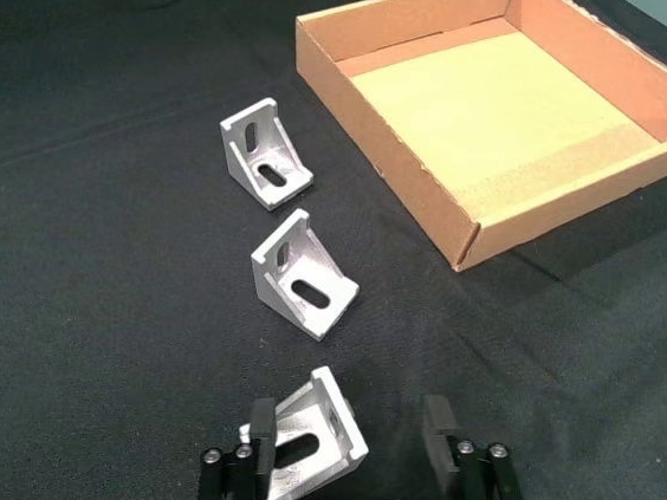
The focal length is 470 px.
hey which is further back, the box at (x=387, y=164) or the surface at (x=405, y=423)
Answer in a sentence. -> That's the box at (x=387, y=164).
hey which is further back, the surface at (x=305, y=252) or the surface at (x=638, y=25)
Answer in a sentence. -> That's the surface at (x=638, y=25).
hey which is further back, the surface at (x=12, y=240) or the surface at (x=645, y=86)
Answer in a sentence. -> That's the surface at (x=645, y=86).
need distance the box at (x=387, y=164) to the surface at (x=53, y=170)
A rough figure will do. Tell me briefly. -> Straight line: 20 cm.
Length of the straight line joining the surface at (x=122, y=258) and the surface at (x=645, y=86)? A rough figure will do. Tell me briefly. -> 36 cm or so.
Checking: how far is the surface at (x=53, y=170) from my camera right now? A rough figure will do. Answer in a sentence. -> That's 28 cm.
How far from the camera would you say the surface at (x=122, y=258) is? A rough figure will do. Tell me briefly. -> Looks like 25 cm.
